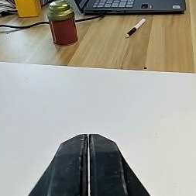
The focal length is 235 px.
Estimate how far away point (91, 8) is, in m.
0.59
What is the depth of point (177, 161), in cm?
25.5
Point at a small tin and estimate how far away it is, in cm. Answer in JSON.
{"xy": [62, 22], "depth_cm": 47.0}
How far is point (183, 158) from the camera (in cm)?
25.7
